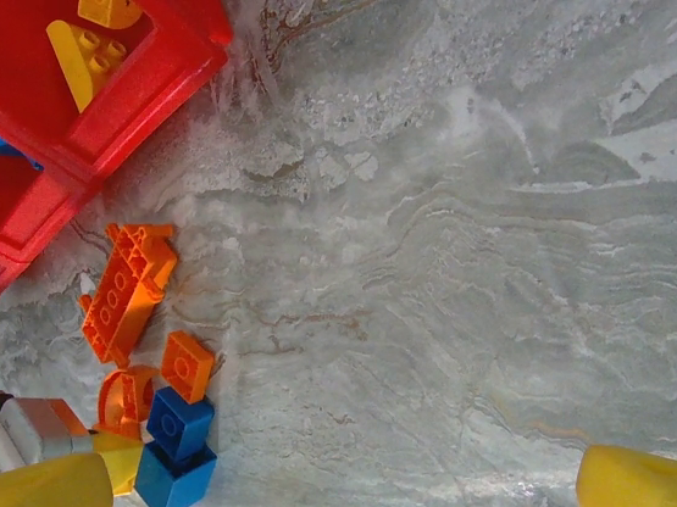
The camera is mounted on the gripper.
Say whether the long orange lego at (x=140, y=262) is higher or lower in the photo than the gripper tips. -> In the photo, the long orange lego at (x=140, y=262) appears higher than the gripper tips.
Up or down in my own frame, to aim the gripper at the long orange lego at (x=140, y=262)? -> Go down.
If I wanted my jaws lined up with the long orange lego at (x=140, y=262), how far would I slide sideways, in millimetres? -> 115 mm left.
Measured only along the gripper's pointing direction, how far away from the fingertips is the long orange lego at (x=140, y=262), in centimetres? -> 18.7 cm ahead.
